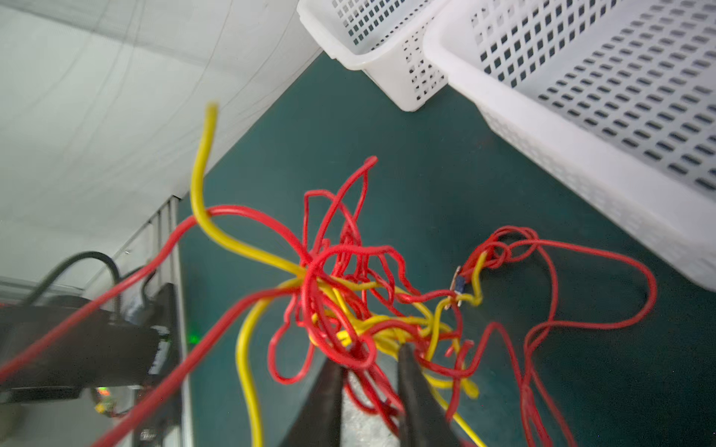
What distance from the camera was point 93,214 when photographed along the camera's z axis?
19.35 inches

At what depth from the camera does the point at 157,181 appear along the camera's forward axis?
0.509 metres

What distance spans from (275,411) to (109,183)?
0.518 meters

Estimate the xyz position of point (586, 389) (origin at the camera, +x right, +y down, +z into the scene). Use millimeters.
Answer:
(134, 100, 154)

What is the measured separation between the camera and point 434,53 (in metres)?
0.181

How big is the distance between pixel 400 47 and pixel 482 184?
5.41 inches

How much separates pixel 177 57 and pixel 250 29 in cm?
12.9

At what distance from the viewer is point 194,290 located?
0.381 meters

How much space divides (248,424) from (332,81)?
1.524 feet

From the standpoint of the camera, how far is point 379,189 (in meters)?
0.294

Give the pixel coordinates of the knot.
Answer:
(349, 302)

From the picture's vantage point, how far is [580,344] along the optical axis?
0.163 meters

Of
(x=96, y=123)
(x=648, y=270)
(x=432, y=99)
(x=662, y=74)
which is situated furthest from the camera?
(x=96, y=123)

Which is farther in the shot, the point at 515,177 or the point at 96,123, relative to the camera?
the point at 96,123

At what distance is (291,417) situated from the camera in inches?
9.11

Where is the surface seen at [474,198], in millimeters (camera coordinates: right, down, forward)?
(100, -16, 237)

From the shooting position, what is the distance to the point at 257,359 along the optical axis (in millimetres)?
276

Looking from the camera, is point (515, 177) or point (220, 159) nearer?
point (515, 177)
